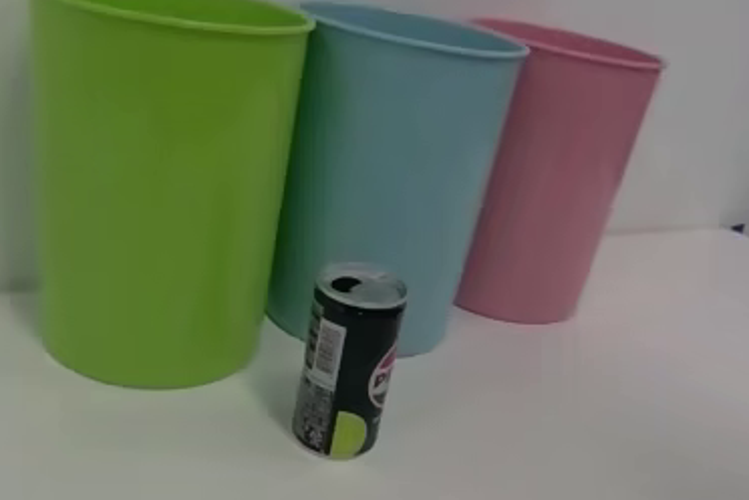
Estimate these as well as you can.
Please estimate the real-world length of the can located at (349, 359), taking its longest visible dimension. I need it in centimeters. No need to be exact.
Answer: about 11cm
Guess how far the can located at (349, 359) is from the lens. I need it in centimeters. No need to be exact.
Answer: about 43cm
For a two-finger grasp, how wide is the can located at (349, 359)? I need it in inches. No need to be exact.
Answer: about 2in
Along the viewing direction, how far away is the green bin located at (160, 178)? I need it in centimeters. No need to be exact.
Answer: about 43cm
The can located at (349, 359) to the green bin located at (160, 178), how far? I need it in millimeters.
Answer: about 142mm
